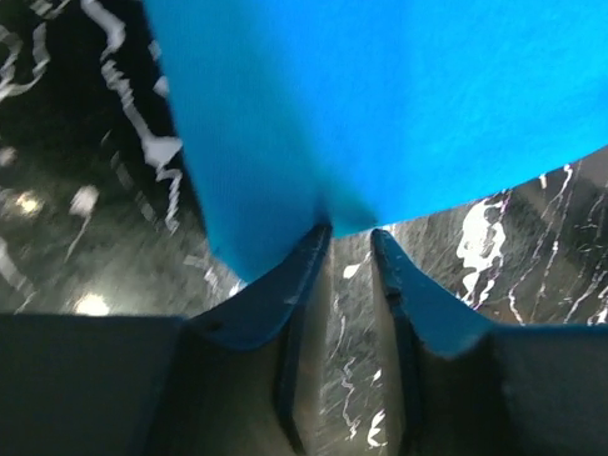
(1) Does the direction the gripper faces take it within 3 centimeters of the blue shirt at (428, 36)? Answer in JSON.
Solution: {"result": false}
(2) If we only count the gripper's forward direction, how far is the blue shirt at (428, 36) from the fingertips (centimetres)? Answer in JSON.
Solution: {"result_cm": 2.5}
